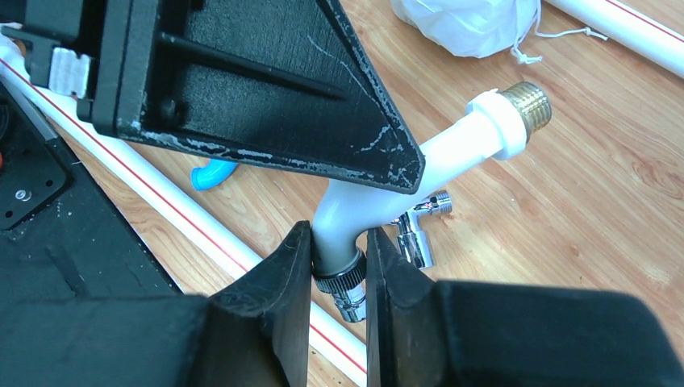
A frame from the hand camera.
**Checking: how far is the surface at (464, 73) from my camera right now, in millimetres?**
327 mm

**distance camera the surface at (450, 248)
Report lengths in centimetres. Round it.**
29 cm

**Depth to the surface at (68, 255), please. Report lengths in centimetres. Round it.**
29 cm

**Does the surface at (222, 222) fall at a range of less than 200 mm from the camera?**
No

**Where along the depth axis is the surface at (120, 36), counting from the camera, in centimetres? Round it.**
8 cm

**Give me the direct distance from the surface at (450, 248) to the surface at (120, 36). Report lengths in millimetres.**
267 mm

